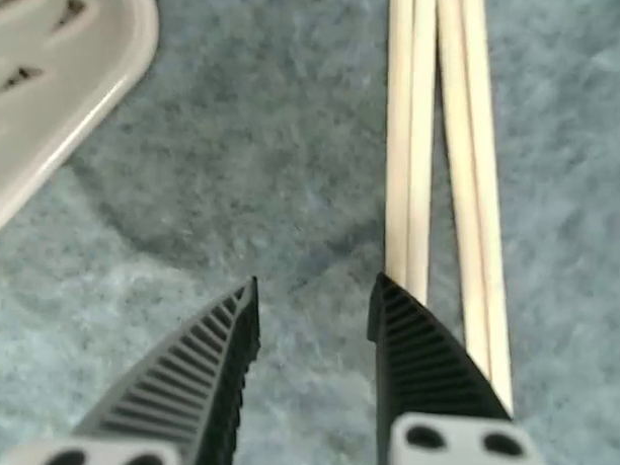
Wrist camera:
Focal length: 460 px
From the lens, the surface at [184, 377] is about 9.2 centimetres away.
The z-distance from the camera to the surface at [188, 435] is 8.0 centimetres.
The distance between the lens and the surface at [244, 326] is 11.4 centimetres.
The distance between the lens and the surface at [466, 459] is 7.2 centimetres.
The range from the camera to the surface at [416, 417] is 7.8 centimetres.
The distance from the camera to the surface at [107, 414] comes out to 8.3 centimetres.
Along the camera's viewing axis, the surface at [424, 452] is 7.3 centimetres out.
